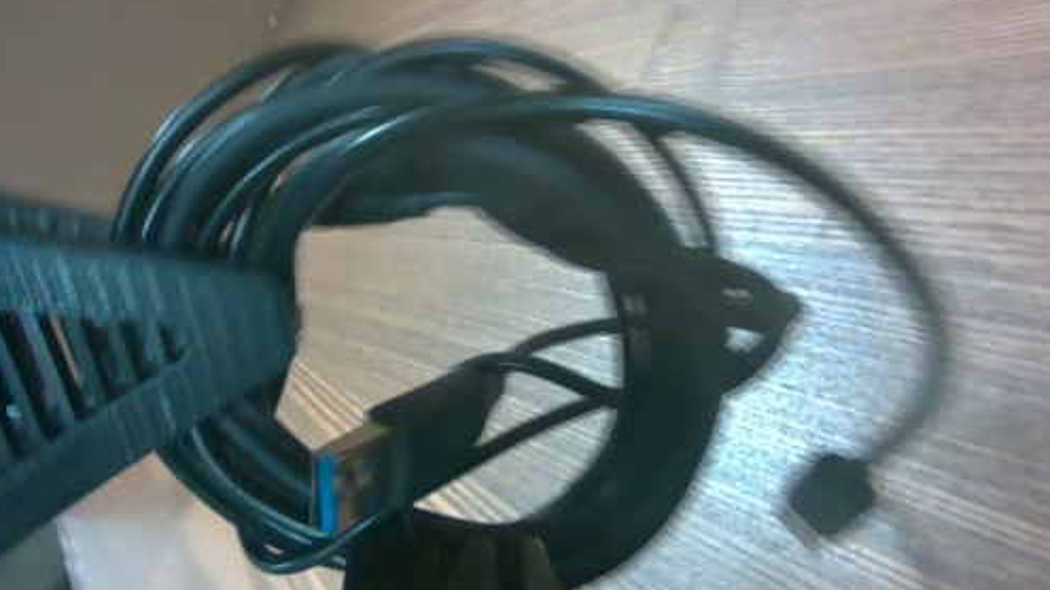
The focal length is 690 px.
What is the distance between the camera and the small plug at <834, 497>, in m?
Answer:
About 0.184 metres from the camera.
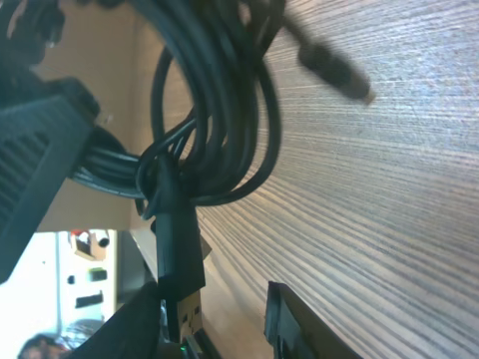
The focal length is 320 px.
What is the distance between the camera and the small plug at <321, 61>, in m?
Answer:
About 0.225 metres from the camera.
